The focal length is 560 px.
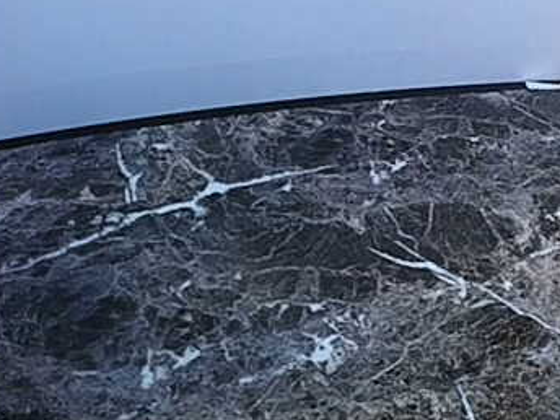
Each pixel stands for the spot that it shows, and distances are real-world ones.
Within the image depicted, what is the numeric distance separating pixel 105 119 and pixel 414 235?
0.301 metres

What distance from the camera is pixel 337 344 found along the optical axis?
368mm

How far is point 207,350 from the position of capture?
0.355 meters

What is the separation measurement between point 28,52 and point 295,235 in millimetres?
274

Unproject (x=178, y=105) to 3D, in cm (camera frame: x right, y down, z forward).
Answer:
(-9.6, -10.1, 52.2)

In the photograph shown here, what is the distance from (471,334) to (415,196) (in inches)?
5.16

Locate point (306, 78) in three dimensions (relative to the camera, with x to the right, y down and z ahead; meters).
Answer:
(0.028, -0.129, 0.544)

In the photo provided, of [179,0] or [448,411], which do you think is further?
[179,0]

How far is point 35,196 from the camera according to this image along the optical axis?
0.425 m

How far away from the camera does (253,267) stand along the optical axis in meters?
0.401

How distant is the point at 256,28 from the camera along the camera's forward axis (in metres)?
0.485

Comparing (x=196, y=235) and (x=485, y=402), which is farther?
(x=196, y=235)

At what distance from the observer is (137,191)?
1.437ft

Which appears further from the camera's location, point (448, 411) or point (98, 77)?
point (98, 77)

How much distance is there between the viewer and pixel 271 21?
19.08 inches

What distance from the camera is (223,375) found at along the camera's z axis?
34.5 centimetres

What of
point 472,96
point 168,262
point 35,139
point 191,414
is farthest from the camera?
point 472,96

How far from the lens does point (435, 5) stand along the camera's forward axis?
51.7 cm

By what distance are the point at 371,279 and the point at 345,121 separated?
0.173 m

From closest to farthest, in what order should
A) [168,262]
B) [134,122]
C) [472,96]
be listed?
[168,262]
[134,122]
[472,96]

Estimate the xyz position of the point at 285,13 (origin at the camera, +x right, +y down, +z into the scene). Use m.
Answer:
(0.008, -0.175, 0.481)

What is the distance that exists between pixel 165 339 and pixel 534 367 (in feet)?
0.864

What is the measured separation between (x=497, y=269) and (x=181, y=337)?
0.248 m
